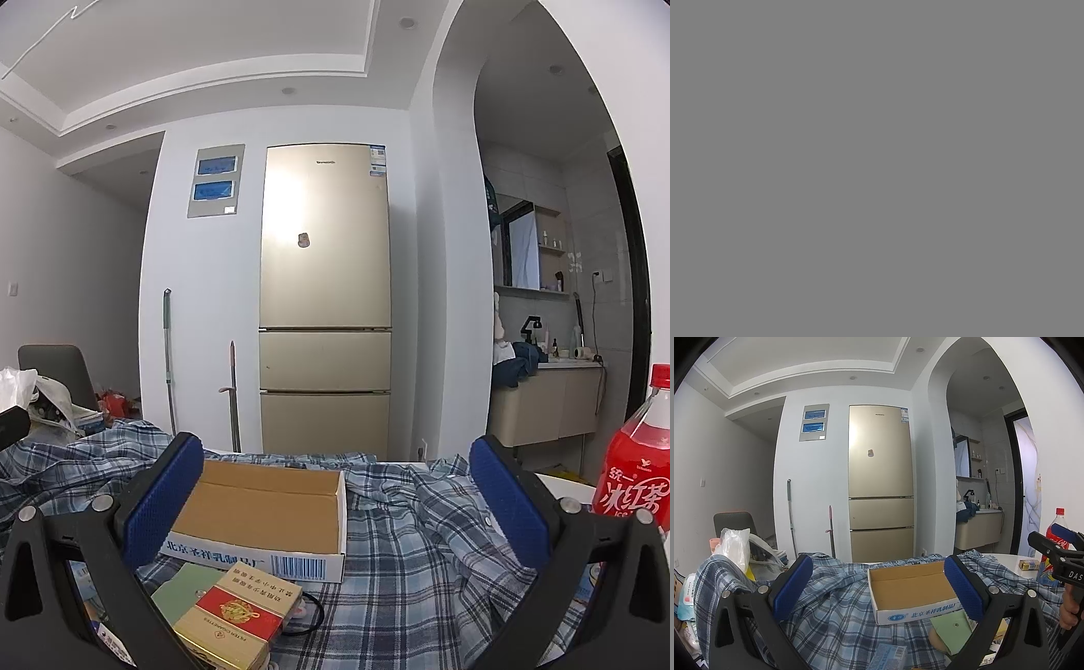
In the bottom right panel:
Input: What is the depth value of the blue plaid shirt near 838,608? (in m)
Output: 0.275 m.
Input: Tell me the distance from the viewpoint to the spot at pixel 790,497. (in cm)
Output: 158.3 cm.
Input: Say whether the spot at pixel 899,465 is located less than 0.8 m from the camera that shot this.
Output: No.
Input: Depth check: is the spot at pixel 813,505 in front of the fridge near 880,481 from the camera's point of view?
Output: No.
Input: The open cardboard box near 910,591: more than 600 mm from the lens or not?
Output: No.
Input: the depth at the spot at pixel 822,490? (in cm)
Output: 164.1 cm.
